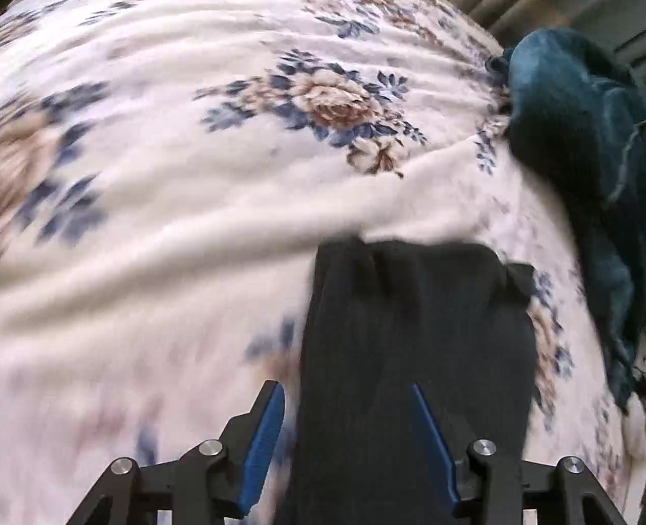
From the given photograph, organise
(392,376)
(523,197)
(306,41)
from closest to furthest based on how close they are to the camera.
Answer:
(392,376)
(306,41)
(523,197)

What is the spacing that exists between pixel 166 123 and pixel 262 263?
136 millimetres

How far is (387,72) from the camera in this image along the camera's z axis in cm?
34.5

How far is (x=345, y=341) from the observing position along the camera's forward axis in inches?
7.48

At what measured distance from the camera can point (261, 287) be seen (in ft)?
0.640

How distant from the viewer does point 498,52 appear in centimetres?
62.5

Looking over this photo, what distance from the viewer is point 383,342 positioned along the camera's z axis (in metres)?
0.197

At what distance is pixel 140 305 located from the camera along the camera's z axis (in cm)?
15.8

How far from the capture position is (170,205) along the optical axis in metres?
0.186

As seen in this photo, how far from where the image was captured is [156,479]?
6.1 cm

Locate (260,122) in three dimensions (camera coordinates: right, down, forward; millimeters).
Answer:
(-52, -117, 240)

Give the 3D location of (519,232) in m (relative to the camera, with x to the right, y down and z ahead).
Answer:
(0.250, -0.045, 0.346)

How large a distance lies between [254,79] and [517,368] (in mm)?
362

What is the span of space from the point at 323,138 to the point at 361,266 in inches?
4.93

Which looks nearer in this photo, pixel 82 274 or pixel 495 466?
pixel 495 466

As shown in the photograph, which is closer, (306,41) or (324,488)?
(324,488)

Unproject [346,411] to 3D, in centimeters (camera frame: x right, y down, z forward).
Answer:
(1.3, 8.7, 17.0)

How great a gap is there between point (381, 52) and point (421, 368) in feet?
1.294

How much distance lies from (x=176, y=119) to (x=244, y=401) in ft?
0.682

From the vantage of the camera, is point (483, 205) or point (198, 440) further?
point (483, 205)

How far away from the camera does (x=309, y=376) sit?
17.5 cm

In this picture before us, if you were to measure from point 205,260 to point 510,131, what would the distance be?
0.478m

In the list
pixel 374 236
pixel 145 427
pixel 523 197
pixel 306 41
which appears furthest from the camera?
pixel 523 197
